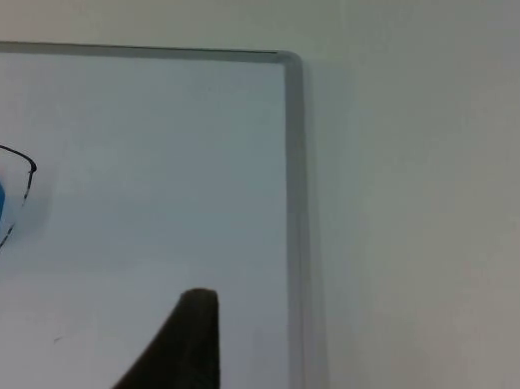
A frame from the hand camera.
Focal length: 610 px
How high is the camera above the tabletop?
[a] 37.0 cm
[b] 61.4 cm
a

